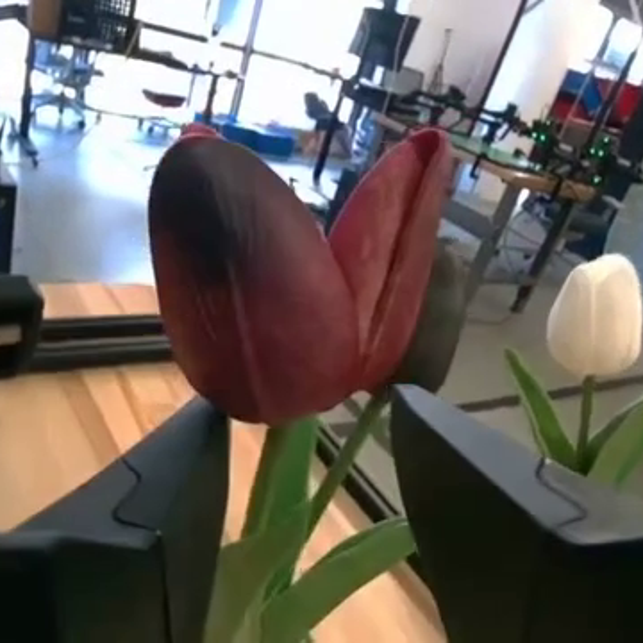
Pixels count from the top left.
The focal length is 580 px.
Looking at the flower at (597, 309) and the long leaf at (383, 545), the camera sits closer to the long leaf.
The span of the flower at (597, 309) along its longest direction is 4.5 centimetres.
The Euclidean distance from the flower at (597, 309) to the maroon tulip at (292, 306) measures 17.0 centimetres.
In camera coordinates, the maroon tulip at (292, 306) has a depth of 9.3 centimetres.
